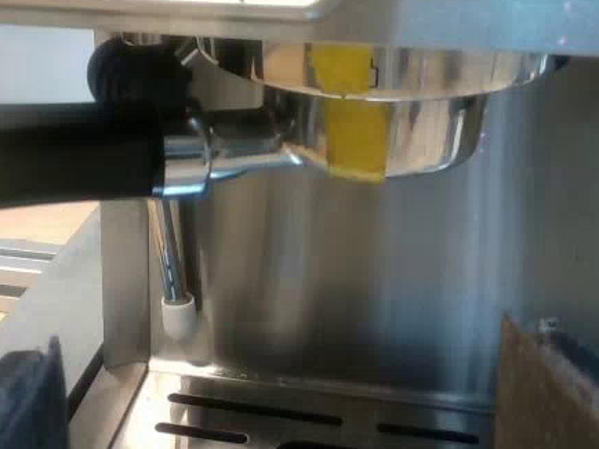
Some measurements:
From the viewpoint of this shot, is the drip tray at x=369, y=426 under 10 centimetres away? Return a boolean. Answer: false
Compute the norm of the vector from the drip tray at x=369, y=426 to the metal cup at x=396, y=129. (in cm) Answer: Somewhere around 14.1 centimetres.
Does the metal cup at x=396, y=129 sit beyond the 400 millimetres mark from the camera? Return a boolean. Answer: false
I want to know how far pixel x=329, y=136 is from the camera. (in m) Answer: Roughly 0.214 metres from the viewpoint.
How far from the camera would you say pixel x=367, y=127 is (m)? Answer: 0.207 metres, roughly.
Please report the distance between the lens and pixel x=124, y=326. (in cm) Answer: 33.3 centimetres from the camera.
